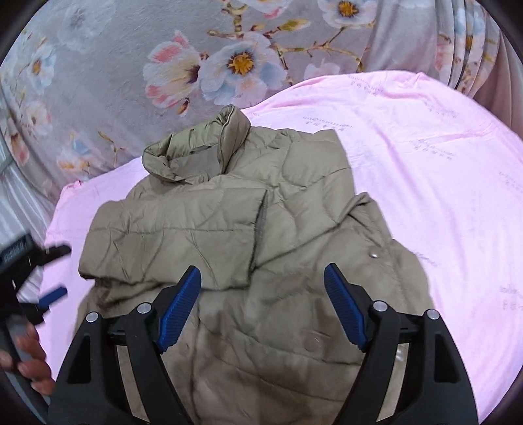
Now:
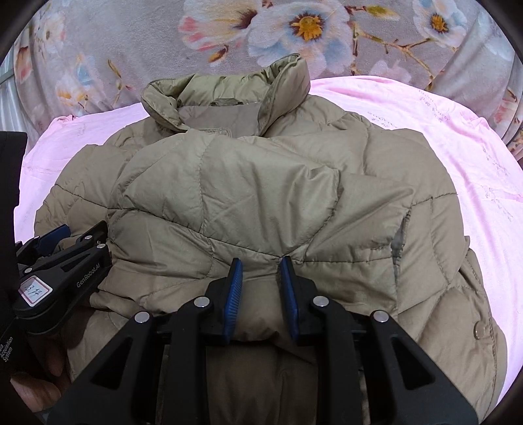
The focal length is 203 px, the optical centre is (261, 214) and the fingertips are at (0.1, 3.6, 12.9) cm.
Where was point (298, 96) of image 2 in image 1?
[240, 136]
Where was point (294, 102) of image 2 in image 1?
[239, 141]
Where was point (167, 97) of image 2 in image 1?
[159, 157]
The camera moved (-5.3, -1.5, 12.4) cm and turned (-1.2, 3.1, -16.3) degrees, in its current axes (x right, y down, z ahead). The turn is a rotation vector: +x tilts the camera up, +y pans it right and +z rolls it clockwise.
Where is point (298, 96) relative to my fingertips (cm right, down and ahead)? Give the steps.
Match in image 1: (240, 136)
Lens distortion: too large to triangulate
Depth by eye ≈ 19.4 cm
Right of the camera ≈ 4.1 cm
Down from the camera ≈ -13.0 cm
Offset = (right, down, depth) - fingertips = (4.1, -13.0, 19.4) - (0.1, 3.6, 12.9) = (4.0, -16.6, 6.5) cm
Is that point where the fingertips would close? no
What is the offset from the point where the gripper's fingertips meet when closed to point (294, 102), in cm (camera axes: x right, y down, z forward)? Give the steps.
Match in image 1: (239, 141)
Lens distortion: too large to triangulate
Depth by eye ≈ 19.6 cm
Right of the camera ≈ 3.6 cm
Down from the camera ≈ -12.2 cm
Offset = (right, down, depth) - fingertips = (3.6, -12.2, 19.6) - (0.1, 3.6, 12.9) = (3.5, -15.8, 6.7) cm
Is that point where the fingertips would close? no
